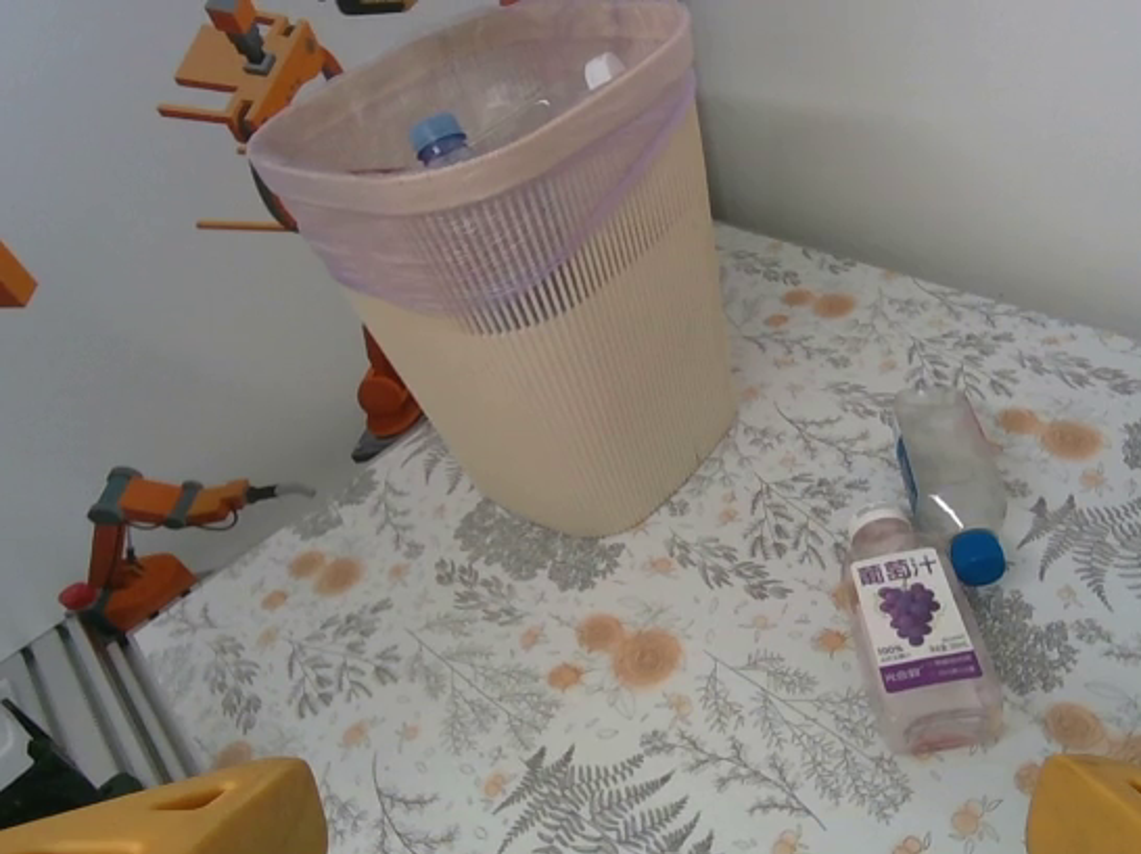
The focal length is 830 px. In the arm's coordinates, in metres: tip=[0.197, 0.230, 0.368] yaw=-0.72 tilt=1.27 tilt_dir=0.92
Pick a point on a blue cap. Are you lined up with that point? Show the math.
Blue cap: at (976, 558)
Where the gripper would land if lowered vertically: below the image
Gap right in the image ≈ 0.117 m
Gap up in the image ≈ 0.288 m
Image right, in the arm's axes = (cos(yaw), sin(yaw)) = (cos(-0.72), sin(-0.72)) = (0.752, -0.659)
Image up, in the arm's axes = (-sin(yaw), cos(yaw)) = (0.659, 0.752)
Move = gap right × image right + gap up × image up = 0.117 × (0.752, -0.659) + 0.288 × (0.659, 0.752) = (0.278, 0.139) m
New position = tip + move = (0.197, 0.230) + (0.278, 0.139) = (0.475, 0.369) m
Length of the move = √(0.278² + 0.139²) = 0.311 m
Lined up (within 0.02 m)? 0.311 ≥ 0.02, so no
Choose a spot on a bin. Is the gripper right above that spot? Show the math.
Bin: at (531, 280)
Where the gripper would land if lowered vertically: below the image
Gap right in the image ≈ -0.104 m
Gap up in the image ≈ 0.366 m
Image right, in the arm's axes = (cos(yaw), sin(yaw)) = (cos(-0.72), sin(-0.72)) = (0.752, -0.659)
Image up, in the arm's axes = (-sin(yaw), cos(yaw)) = (0.659, 0.752)
Move = gap right × image right + gap up × image up = -0.104 × (0.752, -0.659) + 0.366 × (0.659, 0.752) = (0.163, 0.344) m
New position = tip + move = (0.197, 0.230) + (0.163, 0.344) = (0.360, 0.574) m
Length of the move = √(0.163² + 0.344²) = 0.381 m
Lined up (within 0.02 m)? 0.381 ≥ 0.02, so no
